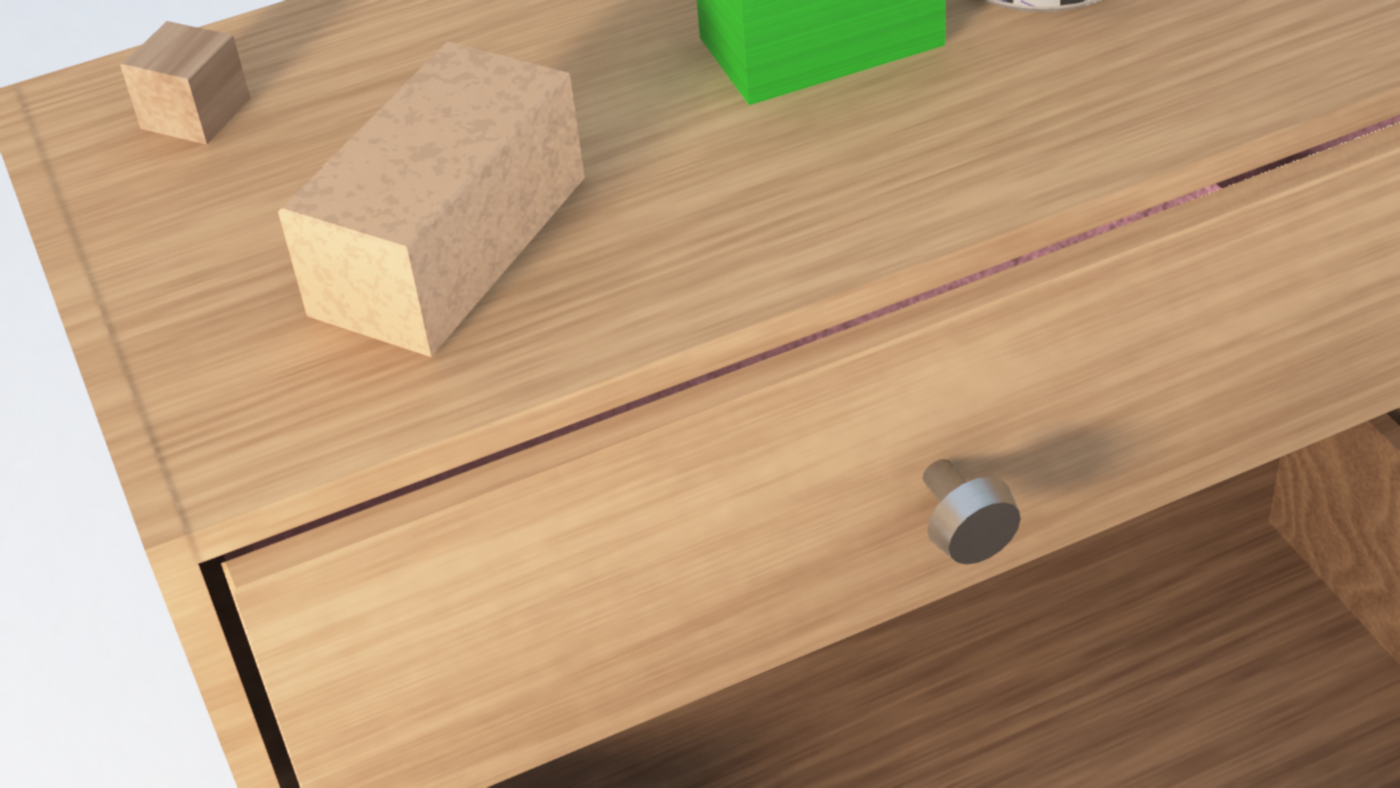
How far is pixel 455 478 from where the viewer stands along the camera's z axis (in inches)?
21.89

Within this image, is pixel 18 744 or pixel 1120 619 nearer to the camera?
pixel 1120 619

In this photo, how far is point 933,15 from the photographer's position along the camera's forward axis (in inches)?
25.45

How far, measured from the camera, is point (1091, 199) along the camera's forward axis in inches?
23.55

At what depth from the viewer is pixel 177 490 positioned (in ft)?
1.778

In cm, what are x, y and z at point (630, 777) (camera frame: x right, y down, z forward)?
(-2.6, 14.2, 77.8)

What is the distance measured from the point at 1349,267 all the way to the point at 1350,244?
1.0cm

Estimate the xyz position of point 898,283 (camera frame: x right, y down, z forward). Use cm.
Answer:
(5.5, -3.1, 58.5)

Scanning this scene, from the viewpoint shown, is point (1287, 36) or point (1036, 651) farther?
point (1036, 651)

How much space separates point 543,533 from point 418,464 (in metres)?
0.042

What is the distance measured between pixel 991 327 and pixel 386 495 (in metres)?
0.232

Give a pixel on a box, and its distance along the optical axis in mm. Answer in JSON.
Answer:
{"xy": [434, 197], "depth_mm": 557}

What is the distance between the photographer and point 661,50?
2.183ft

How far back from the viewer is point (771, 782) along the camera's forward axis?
783 mm

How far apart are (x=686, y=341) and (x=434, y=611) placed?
10.0 centimetres

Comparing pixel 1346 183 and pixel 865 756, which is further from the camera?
pixel 865 756

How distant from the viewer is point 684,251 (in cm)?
59.5

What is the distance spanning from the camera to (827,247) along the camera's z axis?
592mm
